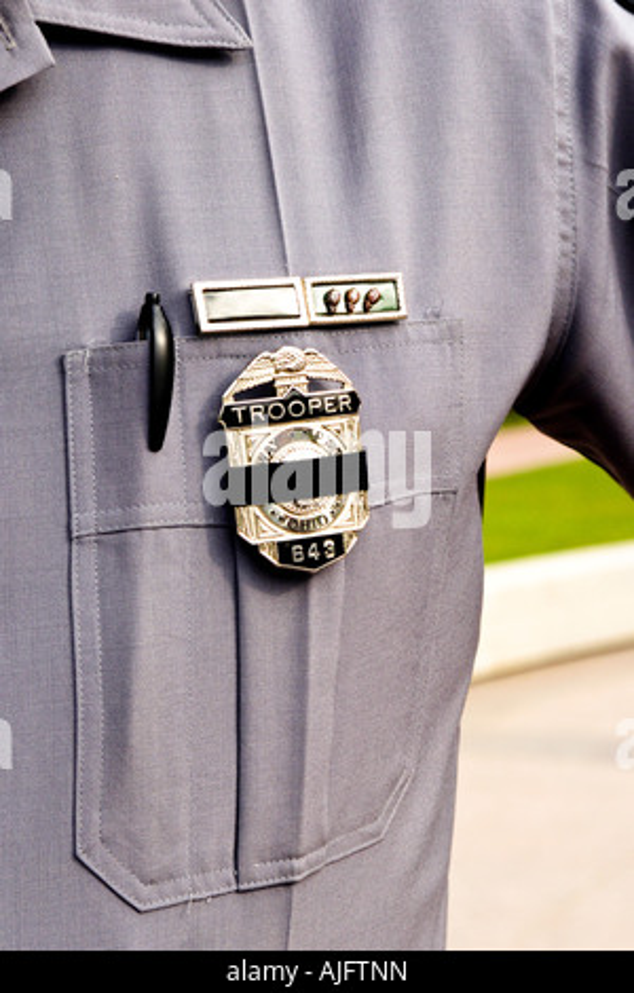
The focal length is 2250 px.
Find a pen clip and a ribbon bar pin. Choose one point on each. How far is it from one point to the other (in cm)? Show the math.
Pen clip: pixel (157, 366), depth ≈ 67.4 cm
Ribbon bar pin: pixel (296, 303), depth ≈ 69.9 cm
Difference in the image plane ≈ 4.7 cm
Depth difference = 69.9 - 67.4 = 2.5 cm
Distance = √(difference in the image plane² + depth difference²) = √(4.7² + 2.5²) = 5.3 cm
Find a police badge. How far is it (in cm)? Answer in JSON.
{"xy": [296, 459], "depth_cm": 69.9}
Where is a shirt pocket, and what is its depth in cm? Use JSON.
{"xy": [246, 639], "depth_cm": 69.4}
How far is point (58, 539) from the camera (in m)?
0.672
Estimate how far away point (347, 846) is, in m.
0.723
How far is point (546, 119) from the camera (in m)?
0.744
